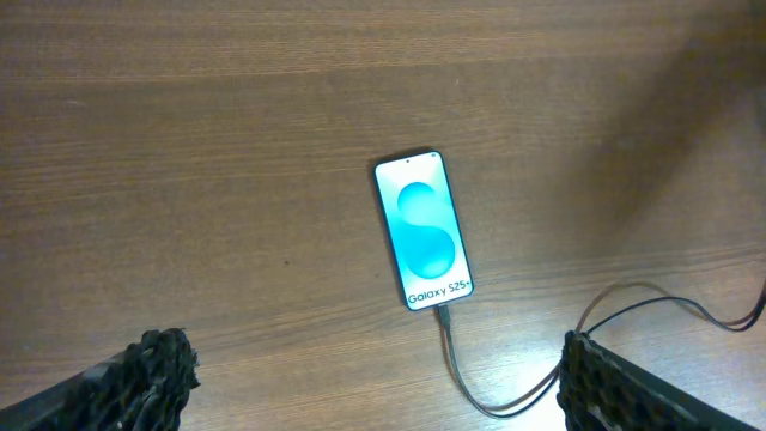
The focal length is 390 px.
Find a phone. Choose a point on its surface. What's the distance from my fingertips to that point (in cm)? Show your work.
Where the fingertips would meet: at (379, 353), depth ≈ 9.5 cm
Phone: at (411, 177), depth ≈ 40.6 cm
Ahead = object depth - fingertip depth = 40.6 - 9.5 = 31.1 cm
Right of the fingertips ≈ 2.9 cm
Down from the fingertips ≈ -7.4 cm
Total distance = √(ahead² + right² + down²) = √(31.1² + 2.9² + (-7.4)²) = 32.1 cm
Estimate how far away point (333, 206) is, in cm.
40.1
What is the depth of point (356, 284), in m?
0.403
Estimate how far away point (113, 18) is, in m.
0.370
